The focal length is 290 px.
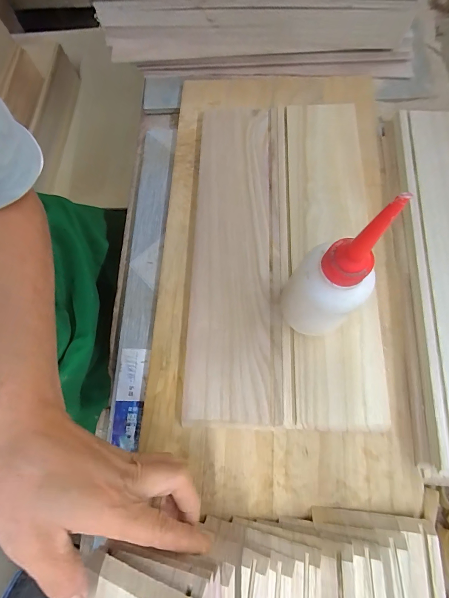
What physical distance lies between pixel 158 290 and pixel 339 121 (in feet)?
0.998

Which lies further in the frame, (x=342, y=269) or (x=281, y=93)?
(x=281, y=93)

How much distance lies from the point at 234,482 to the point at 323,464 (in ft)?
0.264

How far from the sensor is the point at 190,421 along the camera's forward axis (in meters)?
0.269

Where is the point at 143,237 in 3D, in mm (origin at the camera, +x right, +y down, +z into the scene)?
(-98, -74, 352)

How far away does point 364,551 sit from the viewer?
213 millimetres

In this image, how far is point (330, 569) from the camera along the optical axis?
8.23 inches

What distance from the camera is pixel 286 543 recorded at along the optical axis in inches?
8.77

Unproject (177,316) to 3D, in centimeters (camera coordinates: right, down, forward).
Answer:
(-5.1, 1.9, 31.0)

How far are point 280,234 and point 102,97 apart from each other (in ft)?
3.118

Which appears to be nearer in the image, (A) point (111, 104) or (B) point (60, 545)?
(B) point (60, 545)

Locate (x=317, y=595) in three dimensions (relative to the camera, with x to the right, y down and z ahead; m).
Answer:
(0.065, 0.206, 0.201)

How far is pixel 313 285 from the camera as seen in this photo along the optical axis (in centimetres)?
20.5

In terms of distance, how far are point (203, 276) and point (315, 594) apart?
0.893 ft

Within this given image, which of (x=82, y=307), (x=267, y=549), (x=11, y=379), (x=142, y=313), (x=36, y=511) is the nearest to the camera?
(x=36, y=511)

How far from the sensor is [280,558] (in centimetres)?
21.5

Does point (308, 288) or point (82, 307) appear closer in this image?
point (308, 288)

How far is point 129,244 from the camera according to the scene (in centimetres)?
35.5

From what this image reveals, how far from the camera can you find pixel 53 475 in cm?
17.0

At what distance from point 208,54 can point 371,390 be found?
0.458 meters

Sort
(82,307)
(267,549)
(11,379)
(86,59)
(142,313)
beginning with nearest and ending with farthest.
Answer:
(11,379), (267,549), (142,313), (82,307), (86,59)

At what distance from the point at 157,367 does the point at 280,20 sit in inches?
17.11

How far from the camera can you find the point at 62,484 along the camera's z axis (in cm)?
16.9
